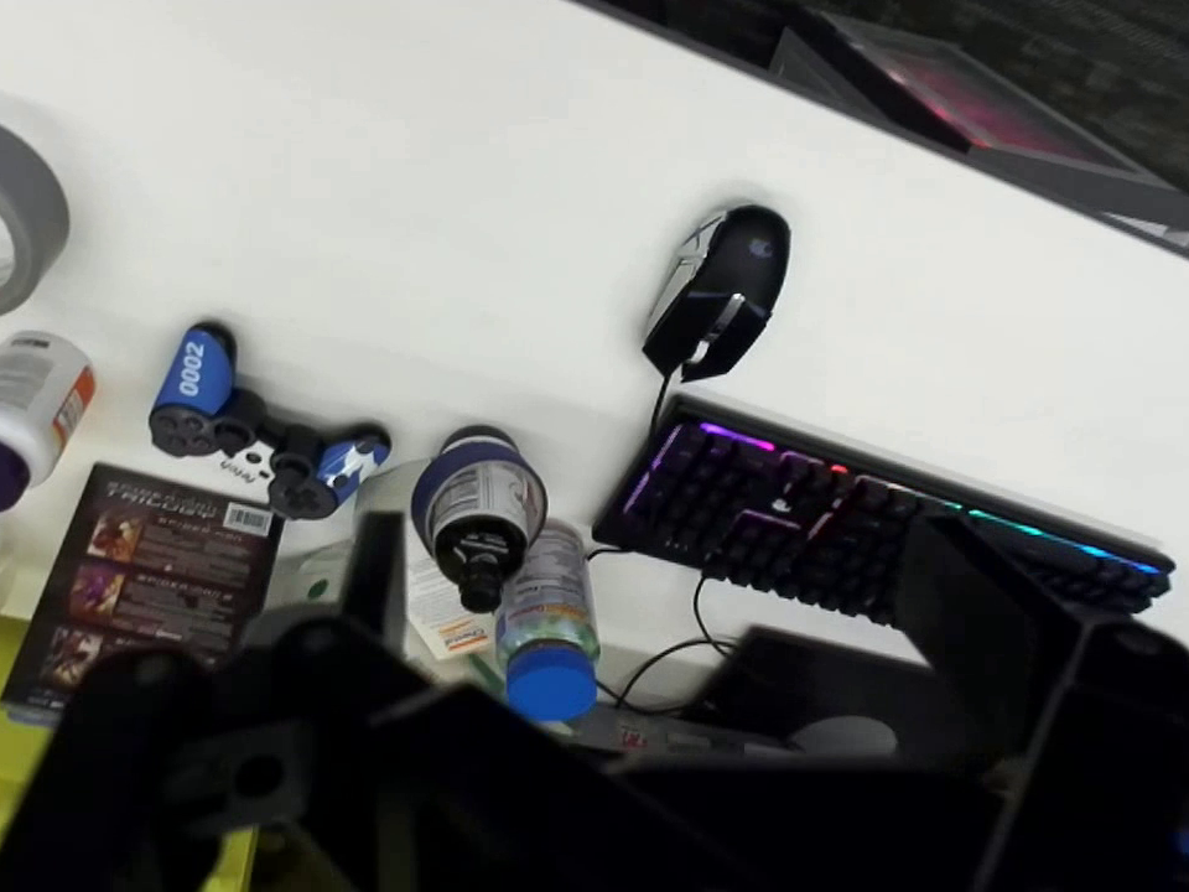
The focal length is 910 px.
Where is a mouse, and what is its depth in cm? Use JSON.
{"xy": [751, 268], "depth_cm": 51.3}
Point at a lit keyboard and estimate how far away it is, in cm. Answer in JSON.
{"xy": [787, 507], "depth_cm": 65.2}
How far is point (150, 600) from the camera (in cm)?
59.5
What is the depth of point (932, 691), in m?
0.821
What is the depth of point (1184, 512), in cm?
69.5
